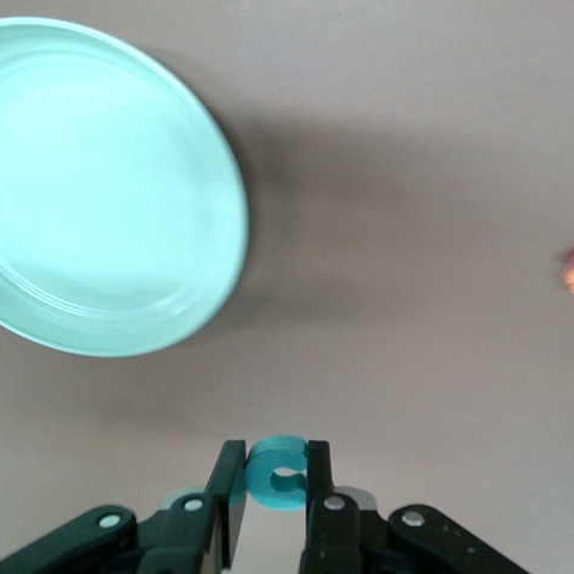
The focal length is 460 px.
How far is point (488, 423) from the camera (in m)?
0.371
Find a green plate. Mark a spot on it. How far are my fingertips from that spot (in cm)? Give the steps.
Where the fingertips would meet: pixel (274, 467), depth ≈ 16.4 cm
Green plate: pixel (83, 203), depth ≈ 28.3 cm
Forward = object depth − fingertip depth = 28.3 − 16.4 = 11.9 cm
Right of the fingertips ≈ -12.5 cm
Down from the fingertips ≈ -11.7 cm
Total distance = √(forward² + right² + down²) = √(11.9² + (-12.5)² + (-11.7)²) = 20.9 cm
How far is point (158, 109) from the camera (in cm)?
25.5
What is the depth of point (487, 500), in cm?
41.1
